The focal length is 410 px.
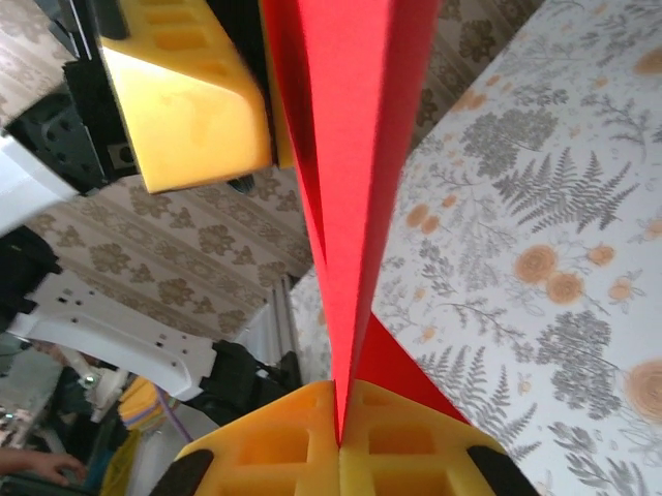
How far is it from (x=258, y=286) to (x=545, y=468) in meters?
0.632

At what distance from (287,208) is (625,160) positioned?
1.751ft

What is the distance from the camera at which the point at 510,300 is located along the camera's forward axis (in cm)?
38.1

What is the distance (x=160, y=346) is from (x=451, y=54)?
64.0cm

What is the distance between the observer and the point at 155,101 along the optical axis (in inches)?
3.18

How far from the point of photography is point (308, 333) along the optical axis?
63.5 cm

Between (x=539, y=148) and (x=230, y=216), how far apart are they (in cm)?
52.0

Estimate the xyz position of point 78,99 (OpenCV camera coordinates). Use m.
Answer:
(-0.085, -0.049, 0.133)

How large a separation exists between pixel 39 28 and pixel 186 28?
60.2 cm

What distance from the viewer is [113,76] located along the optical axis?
8.2 cm

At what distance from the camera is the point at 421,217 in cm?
56.4

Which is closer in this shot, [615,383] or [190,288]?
[615,383]

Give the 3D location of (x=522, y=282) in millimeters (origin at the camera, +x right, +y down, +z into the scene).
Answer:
(178, 33, 380)

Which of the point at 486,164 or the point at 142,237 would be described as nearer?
the point at 486,164

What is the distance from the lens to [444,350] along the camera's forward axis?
410 mm

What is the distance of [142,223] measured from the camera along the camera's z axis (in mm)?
722

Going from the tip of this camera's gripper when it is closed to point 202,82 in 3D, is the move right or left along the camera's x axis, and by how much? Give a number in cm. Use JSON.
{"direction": "left", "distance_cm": 2.6}

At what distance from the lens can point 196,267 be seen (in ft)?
2.569

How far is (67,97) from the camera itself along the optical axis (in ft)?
0.696

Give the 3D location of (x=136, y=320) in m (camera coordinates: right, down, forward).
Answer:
(-0.216, 0.080, 0.437)

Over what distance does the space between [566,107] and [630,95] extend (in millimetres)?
68

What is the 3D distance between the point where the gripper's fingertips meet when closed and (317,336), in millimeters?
530

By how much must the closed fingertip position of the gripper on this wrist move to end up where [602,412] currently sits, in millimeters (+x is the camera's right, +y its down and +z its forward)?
(184, 78, 182)

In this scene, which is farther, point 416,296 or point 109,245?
point 109,245

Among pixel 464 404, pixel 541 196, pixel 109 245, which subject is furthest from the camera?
pixel 109 245

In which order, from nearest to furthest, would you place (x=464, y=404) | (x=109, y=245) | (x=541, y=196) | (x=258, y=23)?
(x=258, y=23), (x=464, y=404), (x=541, y=196), (x=109, y=245)

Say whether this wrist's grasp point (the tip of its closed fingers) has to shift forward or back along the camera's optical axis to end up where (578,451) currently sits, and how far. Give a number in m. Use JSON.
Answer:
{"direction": "forward", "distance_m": 0.181}
